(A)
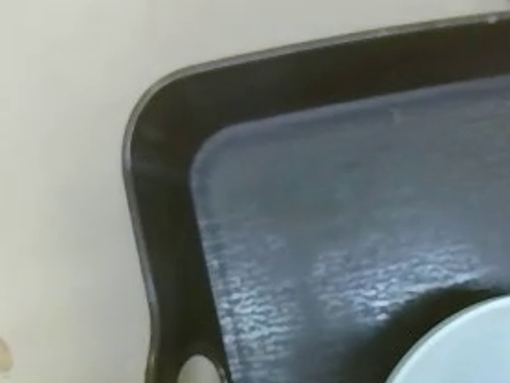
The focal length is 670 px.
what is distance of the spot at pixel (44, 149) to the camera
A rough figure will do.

242 millimeters.

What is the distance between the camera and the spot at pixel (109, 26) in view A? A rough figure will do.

249 millimeters.

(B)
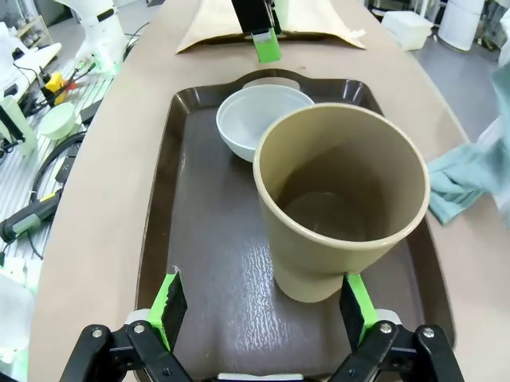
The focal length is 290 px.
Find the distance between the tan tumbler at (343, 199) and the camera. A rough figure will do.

213 millimeters.

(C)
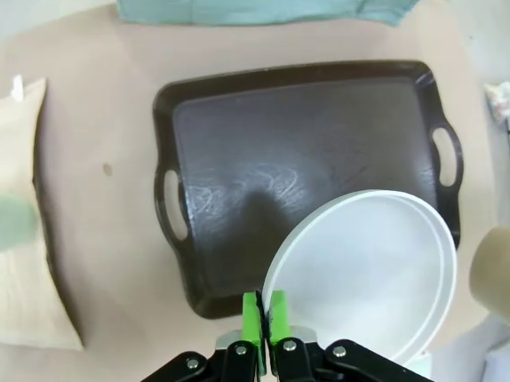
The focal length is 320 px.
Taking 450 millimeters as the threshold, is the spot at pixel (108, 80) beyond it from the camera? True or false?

False.

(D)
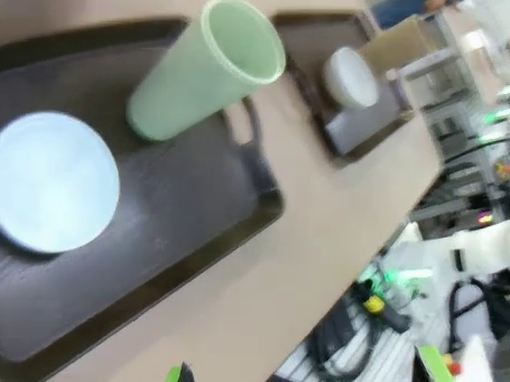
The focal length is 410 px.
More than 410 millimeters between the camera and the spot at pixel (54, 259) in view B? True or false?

False.

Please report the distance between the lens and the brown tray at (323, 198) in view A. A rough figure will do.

248 millimeters.

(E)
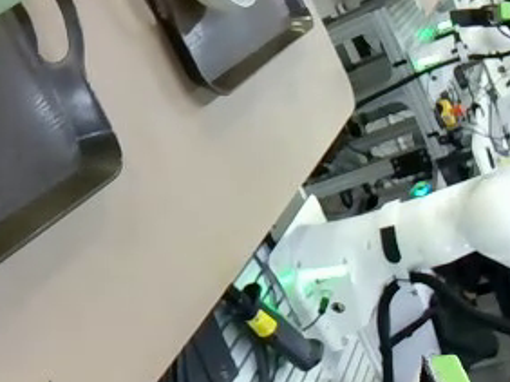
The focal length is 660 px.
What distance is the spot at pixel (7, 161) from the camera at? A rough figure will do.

487 millimeters.

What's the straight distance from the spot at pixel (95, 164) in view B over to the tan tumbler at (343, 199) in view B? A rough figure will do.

335 millimeters.

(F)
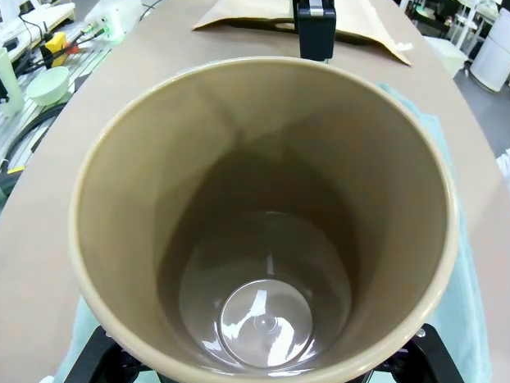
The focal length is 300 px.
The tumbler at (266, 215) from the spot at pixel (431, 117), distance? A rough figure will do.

314 millimeters.

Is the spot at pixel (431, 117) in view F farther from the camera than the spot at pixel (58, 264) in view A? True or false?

True.

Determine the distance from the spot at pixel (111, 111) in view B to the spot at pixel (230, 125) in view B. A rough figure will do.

247 millimeters.

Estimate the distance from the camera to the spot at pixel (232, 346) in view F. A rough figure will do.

137 millimeters.

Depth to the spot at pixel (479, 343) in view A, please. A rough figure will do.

211 millimeters.

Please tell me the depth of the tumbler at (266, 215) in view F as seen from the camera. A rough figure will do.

156 millimeters.

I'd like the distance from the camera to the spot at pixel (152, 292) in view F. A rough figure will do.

109 millimeters.

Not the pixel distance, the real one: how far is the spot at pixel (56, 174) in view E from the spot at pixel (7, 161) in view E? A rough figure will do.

56 millimeters.

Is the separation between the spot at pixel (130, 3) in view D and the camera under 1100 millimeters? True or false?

True.

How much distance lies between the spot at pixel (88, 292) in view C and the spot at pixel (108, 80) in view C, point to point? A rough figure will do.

269 millimeters.

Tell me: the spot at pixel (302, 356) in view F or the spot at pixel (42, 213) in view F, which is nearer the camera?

The spot at pixel (302, 356) in view F.

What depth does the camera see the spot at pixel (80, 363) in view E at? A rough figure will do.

509 millimeters.

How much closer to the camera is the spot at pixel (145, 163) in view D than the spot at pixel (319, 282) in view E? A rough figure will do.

549 millimeters.

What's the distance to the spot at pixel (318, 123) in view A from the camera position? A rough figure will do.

251 millimeters.

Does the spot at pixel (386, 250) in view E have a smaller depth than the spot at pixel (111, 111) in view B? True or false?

False.

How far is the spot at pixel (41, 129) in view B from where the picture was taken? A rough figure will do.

573 millimeters.

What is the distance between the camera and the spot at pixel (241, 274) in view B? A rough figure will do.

269 millimeters.

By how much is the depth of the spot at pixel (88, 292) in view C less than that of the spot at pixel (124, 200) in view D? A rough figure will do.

58 millimeters.

